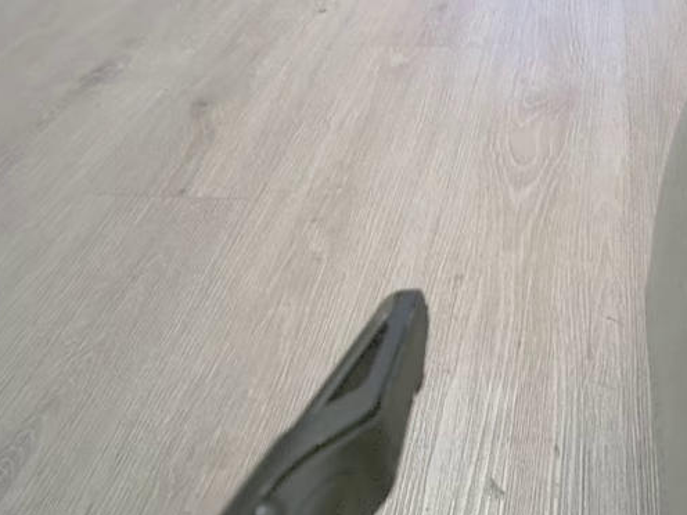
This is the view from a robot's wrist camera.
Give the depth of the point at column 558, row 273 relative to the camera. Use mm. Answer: Approx. 588 millimetres.
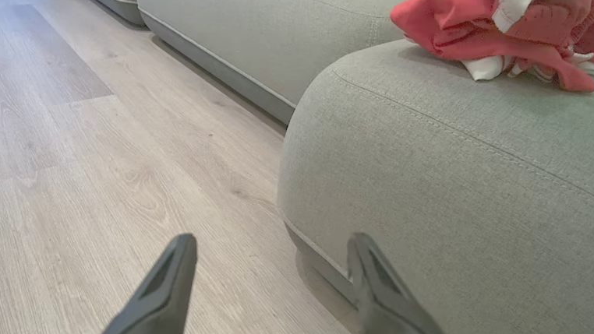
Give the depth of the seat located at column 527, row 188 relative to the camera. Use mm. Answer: Approx. 317 millimetres.
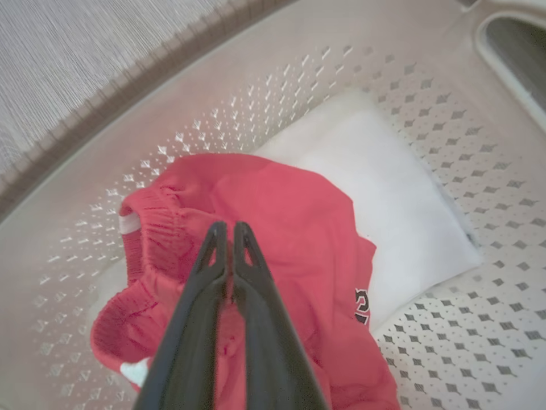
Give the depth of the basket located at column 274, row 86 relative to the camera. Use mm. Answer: Approx. 171 millimetres.
